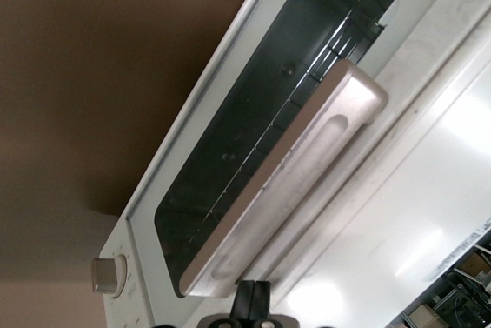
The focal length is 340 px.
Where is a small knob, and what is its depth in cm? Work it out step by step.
Position in the image: (105, 272)
Opposite edges: (109, 258), (109, 294)
Span in pixels = 294 − 258 = 36 px
Physical span ≈ 3.2 cm
Depth = focal length × physical span ÷ span in pixels = 340 × 3.2 ÷ 36 = 30.2 cm
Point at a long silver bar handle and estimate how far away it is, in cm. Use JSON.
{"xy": [294, 170], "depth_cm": 14.4}
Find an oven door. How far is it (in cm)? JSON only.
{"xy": [259, 144], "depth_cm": 26.3}
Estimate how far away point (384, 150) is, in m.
0.142
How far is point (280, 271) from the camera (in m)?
0.164
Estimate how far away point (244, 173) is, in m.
0.266
